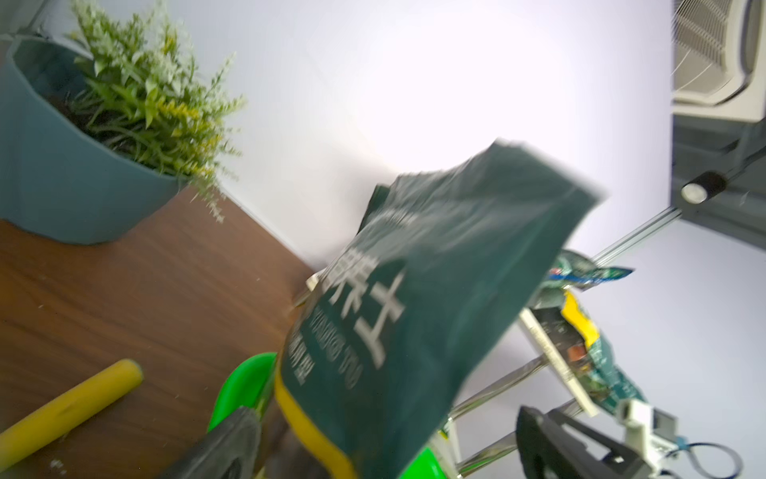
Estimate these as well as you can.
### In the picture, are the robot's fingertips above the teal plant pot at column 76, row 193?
no

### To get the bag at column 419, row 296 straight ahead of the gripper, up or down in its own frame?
up

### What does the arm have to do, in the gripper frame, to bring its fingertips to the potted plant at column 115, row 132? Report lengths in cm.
left by 22.2 centimeters, up by 7.5 centimeters, forward by 18.1 centimeters

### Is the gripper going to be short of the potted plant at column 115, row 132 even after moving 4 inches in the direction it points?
yes

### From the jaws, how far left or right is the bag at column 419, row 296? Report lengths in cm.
right by 1.3 centimeters

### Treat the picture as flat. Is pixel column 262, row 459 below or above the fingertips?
below

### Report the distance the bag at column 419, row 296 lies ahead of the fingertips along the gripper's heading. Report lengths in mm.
22 millimeters

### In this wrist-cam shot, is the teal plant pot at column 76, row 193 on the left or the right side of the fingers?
left

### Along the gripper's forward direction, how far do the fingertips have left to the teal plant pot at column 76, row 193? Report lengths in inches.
6.4 inches

